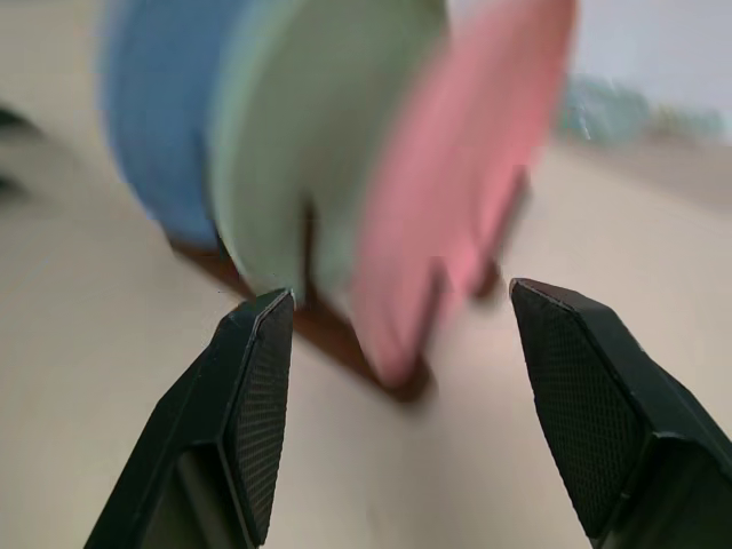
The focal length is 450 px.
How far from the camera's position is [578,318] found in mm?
74

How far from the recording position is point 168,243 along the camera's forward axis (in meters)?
0.318

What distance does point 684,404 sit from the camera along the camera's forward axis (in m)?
0.060

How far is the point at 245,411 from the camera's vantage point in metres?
0.065

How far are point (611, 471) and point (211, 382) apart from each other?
0.059 meters

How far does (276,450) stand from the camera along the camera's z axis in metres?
0.080

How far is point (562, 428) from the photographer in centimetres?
7.8

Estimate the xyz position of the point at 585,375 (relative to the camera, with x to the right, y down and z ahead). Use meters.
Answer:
(0.035, 0.016, 0.070)

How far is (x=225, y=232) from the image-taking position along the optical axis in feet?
0.634

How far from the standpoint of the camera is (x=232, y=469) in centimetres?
6.1

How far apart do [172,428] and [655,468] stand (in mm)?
64

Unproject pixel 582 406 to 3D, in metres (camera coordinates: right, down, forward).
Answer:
(0.035, 0.021, 0.071)

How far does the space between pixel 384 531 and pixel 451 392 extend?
0.079 m

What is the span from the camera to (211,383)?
65 millimetres

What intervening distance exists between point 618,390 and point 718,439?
0.012 metres

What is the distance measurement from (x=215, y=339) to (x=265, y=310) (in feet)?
0.036

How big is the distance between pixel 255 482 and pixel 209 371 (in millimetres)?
18

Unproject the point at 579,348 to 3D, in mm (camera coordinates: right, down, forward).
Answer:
(35, 12, 71)
